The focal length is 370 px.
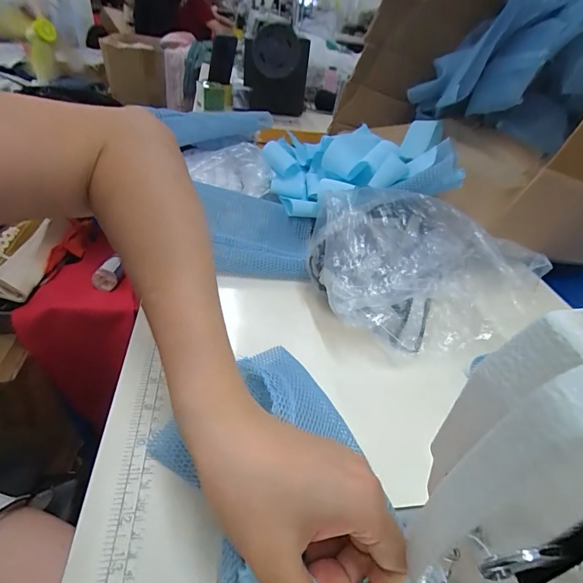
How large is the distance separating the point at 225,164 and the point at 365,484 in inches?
19.32

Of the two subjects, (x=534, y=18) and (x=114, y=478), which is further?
(x=534, y=18)

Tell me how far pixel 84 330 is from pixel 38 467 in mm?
256

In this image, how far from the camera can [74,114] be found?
247 millimetres

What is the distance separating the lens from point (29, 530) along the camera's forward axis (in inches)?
13.91

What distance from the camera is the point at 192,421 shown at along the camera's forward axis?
18.6 cm

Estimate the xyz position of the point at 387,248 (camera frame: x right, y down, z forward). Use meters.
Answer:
(0.098, -0.044, 0.376)

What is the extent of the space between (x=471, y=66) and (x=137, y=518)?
0.661m

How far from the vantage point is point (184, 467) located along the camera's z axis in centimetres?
26.8

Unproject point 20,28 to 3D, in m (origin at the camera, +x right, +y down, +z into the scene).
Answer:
(-1.198, -1.164, 1.633)

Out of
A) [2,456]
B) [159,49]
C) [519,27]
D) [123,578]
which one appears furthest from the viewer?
[159,49]

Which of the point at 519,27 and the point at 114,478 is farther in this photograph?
the point at 519,27

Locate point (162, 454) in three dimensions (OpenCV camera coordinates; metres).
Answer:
(-0.096, 0.121, 0.274)

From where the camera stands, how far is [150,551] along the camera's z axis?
0.742 ft

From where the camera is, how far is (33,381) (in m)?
0.650

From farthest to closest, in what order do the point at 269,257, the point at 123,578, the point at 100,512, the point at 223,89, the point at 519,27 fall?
the point at 223,89
the point at 519,27
the point at 269,257
the point at 100,512
the point at 123,578

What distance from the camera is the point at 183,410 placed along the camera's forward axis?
189 mm

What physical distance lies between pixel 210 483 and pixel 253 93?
106.8cm

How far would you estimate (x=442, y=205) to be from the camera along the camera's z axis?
1.311ft

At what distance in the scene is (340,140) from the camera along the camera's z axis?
0.553 metres

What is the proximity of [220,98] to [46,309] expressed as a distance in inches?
27.83

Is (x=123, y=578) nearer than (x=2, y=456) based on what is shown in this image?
Yes

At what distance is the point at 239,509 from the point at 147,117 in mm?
273
